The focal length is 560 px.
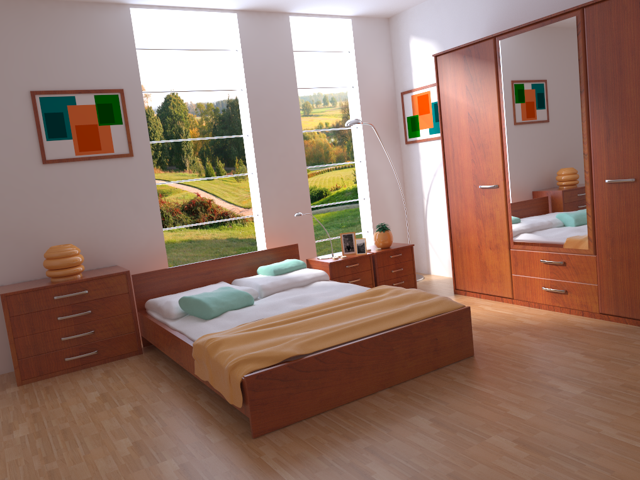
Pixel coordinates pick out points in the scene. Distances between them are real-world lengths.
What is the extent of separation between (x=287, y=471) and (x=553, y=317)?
238cm

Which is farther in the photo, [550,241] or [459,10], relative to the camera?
[459,10]

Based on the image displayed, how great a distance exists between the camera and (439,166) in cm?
532

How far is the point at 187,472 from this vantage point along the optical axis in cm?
231

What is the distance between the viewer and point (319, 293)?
157 inches

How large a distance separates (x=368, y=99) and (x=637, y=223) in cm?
289

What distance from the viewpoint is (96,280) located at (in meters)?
3.87

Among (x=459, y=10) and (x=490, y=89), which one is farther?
(x=459, y=10)

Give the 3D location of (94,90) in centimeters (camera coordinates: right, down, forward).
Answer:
(-169, -111, 417)

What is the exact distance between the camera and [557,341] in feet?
10.9

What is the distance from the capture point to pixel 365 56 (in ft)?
17.9

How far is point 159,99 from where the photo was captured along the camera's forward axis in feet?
21.3

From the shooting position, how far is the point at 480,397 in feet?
8.84

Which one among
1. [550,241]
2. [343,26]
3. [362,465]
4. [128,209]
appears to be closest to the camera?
[362,465]

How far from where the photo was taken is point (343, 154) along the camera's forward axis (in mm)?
7352

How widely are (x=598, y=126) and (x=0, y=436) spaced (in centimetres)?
383

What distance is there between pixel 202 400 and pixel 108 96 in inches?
97.8

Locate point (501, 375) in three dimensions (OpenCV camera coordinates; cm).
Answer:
(96, 71, 294)

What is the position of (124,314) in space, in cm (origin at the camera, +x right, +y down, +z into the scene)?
(-139, 53, 398)

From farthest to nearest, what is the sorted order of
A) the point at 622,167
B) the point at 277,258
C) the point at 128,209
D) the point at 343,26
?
the point at 343,26
the point at 277,258
the point at 128,209
the point at 622,167

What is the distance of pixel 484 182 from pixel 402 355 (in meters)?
1.88

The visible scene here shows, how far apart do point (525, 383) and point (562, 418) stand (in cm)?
40

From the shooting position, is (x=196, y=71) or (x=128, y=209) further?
(x=196, y=71)
